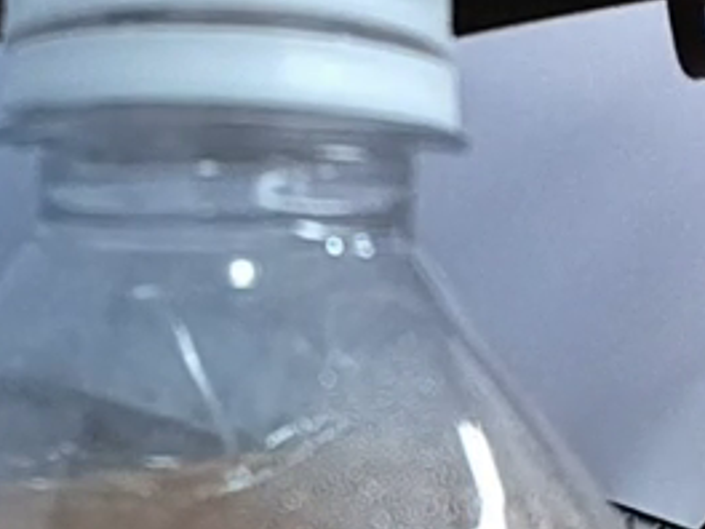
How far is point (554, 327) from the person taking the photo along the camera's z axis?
70.2 centimetres

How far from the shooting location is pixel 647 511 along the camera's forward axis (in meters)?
0.738

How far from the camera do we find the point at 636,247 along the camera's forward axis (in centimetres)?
67.6

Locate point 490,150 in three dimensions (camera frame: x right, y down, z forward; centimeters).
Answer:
(10.3, -8.6, 67.0)

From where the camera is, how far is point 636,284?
0.684m

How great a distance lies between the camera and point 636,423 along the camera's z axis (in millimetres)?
715

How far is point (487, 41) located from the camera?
0.650m

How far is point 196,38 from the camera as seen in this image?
54mm

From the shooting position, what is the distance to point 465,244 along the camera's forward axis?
2.274ft

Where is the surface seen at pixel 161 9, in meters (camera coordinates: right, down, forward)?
(-0.011, -0.016, 0.053)

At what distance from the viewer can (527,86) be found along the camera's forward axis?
654mm
